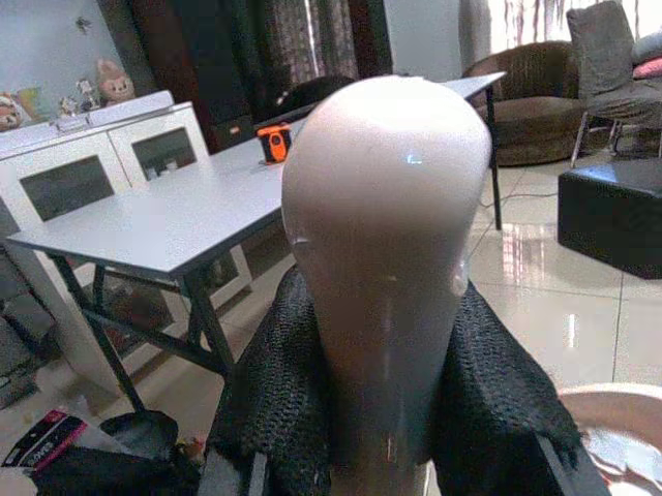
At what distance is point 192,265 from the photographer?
1.976ft

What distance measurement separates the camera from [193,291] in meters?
0.639

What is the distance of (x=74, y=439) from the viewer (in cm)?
87.6

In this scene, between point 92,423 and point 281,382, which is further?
point 92,423

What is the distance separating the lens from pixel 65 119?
1312 millimetres

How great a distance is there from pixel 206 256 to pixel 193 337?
0.231 m

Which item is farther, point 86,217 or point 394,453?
point 86,217

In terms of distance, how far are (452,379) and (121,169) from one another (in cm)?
158.4

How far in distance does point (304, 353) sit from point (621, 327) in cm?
138.3

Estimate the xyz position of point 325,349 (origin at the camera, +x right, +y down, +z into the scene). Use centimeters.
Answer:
(-0.1, 1.5, 6.5)

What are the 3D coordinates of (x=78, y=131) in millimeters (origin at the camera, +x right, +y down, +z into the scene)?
(-811, -377, 1332)

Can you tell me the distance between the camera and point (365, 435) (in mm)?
67

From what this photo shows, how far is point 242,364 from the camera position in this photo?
0.067m

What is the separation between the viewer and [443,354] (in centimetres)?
6.2

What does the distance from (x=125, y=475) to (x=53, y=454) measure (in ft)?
0.513

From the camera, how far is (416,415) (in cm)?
6.4

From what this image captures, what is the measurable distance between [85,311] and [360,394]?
46.94 inches

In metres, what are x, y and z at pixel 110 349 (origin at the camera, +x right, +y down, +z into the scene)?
(-0.608, 0.271, 1.145)

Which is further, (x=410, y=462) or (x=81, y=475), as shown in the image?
(x=81, y=475)

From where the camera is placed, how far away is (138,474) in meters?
0.861

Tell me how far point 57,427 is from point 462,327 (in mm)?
1063
